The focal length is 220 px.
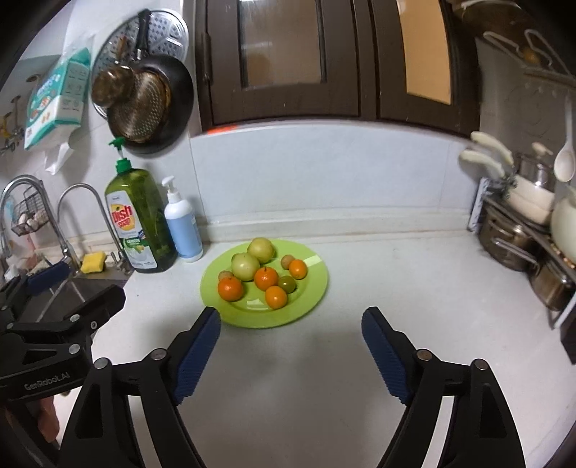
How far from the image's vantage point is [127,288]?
38.3cm

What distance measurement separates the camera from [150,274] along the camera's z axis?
1.383ft

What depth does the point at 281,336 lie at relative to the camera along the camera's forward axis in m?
0.29

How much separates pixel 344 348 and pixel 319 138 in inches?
14.85

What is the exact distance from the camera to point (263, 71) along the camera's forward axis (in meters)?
0.38

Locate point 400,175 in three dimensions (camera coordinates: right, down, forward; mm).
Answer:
(248, -164, 444)

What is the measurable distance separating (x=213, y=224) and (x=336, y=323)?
354 millimetres

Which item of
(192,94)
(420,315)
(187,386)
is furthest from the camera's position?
(192,94)

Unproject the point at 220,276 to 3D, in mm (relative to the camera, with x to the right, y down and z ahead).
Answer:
(-120, 49, 363)

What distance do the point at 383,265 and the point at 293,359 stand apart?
25.6cm

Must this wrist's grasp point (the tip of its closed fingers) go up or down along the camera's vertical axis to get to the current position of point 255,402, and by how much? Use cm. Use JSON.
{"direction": "down", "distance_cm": 14.7}

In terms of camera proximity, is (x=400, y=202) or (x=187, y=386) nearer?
(x=187, y=386)

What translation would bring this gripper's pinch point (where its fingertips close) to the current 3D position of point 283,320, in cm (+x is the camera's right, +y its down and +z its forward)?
(-1.1, 6.5, 17.0)

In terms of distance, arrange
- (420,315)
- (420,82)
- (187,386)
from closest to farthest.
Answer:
1. (187,386)
2. (420,315)
3. (420,82)

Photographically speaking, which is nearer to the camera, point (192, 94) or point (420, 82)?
point (192, 94)

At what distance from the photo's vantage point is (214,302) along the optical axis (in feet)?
1.09

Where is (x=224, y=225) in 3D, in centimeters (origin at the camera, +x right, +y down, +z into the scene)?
(-15.2, -5.0, 49.3)

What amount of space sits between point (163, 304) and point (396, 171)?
0.55 metres

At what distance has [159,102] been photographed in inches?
11.67

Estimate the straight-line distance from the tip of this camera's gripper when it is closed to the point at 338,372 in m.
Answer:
0.17

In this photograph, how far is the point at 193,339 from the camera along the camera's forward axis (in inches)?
3.33

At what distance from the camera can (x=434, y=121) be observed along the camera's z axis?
41.9 centimetres

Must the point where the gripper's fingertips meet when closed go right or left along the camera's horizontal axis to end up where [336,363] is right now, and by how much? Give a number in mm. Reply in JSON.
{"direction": "right", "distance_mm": 57}

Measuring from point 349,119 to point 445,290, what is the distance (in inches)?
16.33

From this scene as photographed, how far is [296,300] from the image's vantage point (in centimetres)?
33.6

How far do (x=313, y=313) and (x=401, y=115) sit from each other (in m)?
0.49

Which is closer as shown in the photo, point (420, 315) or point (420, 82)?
point (420, 315)
